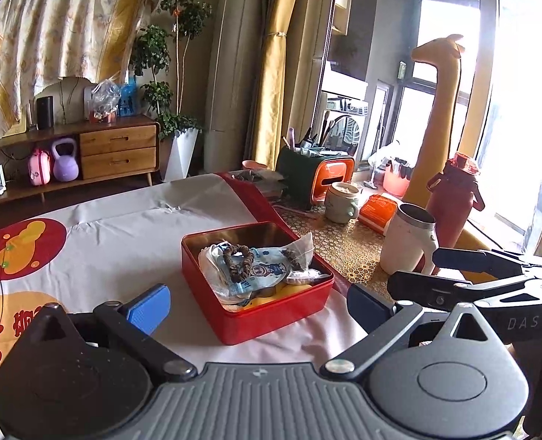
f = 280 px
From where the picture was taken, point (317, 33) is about 1511 mm away.
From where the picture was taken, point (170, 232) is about 533 mm away.
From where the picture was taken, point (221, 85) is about 1681 mm away.
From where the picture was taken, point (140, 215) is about 565 mm away.
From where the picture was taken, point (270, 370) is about 58 mm away.
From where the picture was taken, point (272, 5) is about 1355 mm away.
